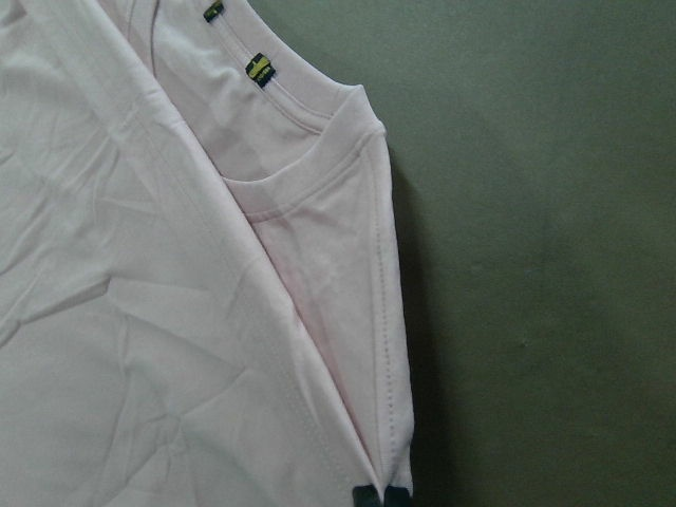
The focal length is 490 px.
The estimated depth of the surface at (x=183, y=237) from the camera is 9.8 inches.
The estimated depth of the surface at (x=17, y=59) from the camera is 12.2 inches.
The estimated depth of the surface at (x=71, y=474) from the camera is 10.2 inches.
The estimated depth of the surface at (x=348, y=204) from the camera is 8.5 inches.
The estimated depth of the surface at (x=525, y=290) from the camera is 7.7 inches.
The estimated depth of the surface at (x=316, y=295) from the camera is 8.4 inches.
